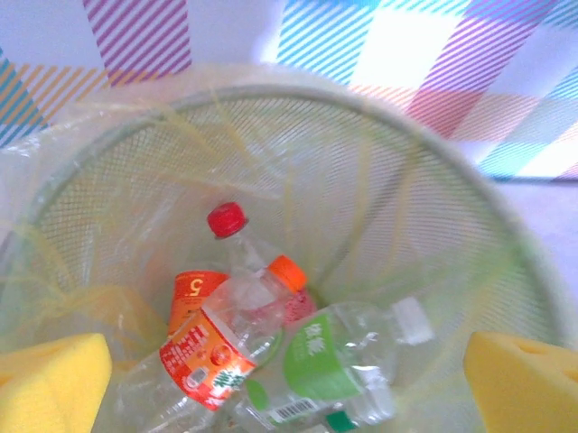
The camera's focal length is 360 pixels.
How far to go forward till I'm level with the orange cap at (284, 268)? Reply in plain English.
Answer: Around 0.161 m forward.
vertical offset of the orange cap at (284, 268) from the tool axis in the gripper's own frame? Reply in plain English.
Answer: Shift 0.083 m down.
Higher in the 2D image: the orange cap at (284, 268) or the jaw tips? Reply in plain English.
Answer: In the 2D image, the orange cap at (284, 268) appears higher than the jaw tips.
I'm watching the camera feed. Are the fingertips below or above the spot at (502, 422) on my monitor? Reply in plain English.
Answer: In the 2D image, the fingertips are above the spot at (502, 422).
